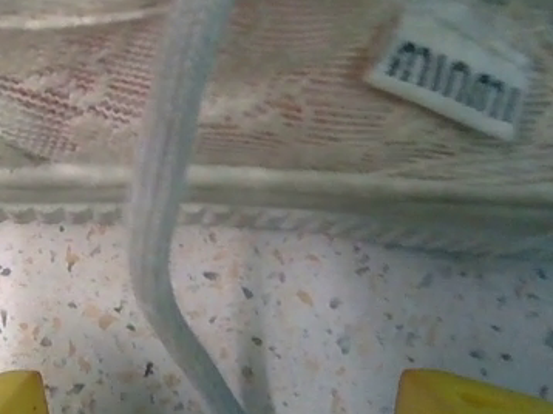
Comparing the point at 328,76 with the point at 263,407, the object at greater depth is the point at 263,407.
